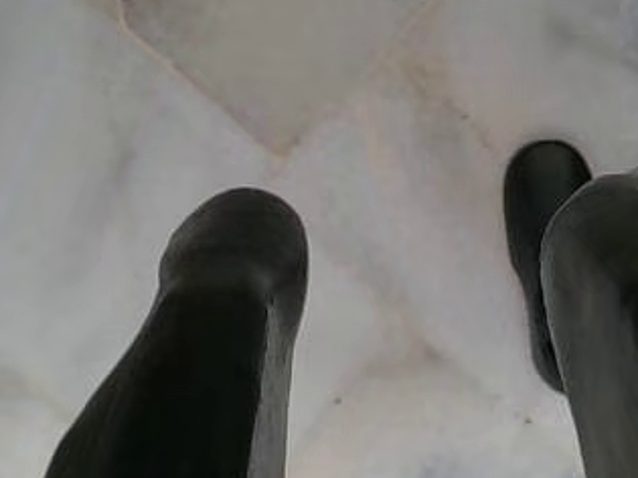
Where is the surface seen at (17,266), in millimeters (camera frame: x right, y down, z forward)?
(-237, 21, 659)

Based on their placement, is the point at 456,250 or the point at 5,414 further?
the point at 5,414

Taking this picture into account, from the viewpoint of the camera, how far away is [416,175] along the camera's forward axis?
1.952ft

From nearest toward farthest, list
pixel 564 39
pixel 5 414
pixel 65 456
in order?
pixel 65 456 → pixel 564 39 → pixel 5 414

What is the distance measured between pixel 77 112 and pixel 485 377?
0.369 metres

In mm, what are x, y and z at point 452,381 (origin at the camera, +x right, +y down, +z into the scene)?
(101, 107, 612)

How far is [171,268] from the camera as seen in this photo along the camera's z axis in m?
0.087

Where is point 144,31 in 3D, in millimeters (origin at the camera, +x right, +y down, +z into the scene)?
(-129, -156, 611)

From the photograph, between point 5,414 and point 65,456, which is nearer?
point 65,456

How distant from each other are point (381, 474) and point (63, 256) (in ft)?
0.984

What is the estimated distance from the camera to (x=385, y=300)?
2.007 feet

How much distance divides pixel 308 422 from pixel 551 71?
0.320 m

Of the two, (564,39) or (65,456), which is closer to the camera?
(65,456)

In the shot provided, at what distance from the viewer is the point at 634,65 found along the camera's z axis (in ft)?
1.840

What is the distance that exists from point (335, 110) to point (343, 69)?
1.19 inches

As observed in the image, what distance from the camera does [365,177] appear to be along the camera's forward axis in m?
0.601

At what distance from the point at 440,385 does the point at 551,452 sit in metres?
0.096

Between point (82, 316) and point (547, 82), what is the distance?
40.0cm

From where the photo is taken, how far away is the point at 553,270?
0.102 meters

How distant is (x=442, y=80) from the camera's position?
0.582 m

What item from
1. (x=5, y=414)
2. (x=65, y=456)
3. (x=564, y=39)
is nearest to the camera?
(x=65, y=456)

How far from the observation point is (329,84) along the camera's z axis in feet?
1.952

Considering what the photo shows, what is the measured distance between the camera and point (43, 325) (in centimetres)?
66.3
